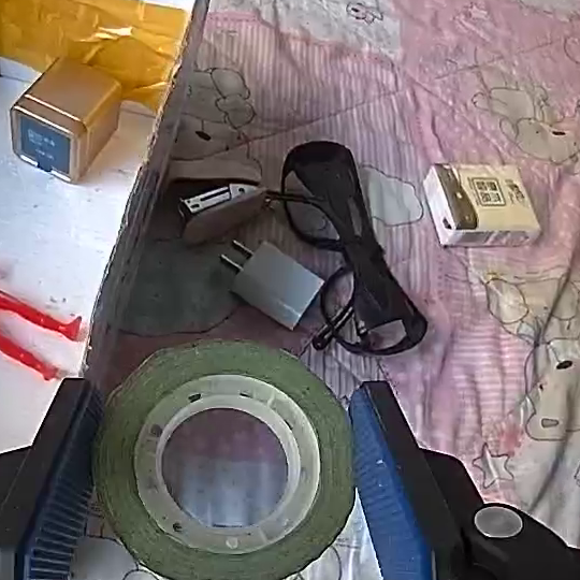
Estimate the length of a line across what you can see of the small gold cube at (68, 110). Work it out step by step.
True span ~ 6.8 cm
Opposite edges: (32, 163), (97, 70)
Apparent span = sqrt((97 - 32)**2 + (163 - 70)**2) = 113 px
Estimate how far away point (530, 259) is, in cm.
43.2
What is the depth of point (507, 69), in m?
0.56
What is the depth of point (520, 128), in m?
0.51
